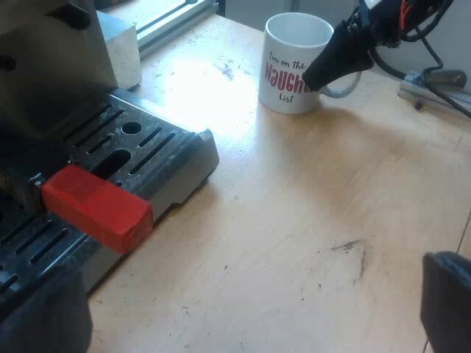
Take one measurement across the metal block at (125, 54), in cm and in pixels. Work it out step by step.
Real size ~ 8.4 cm
Endpoints: (115, 16), (134, 87)
Apparent size = sqrt((134 - 115)**2 + (87 - 16)**2) = 73 px
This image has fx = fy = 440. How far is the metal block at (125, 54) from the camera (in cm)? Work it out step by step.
Distance = focal length * real size / apparent size = 440 * 8.4 / 73 = 50.6 cm
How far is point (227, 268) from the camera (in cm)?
39.4
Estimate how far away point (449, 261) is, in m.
0.106
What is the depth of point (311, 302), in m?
0.378
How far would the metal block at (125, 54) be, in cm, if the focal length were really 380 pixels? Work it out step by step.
Distance = focal length * real size / apparent size = 380 * 8.4 / 73 = 43.7 cm
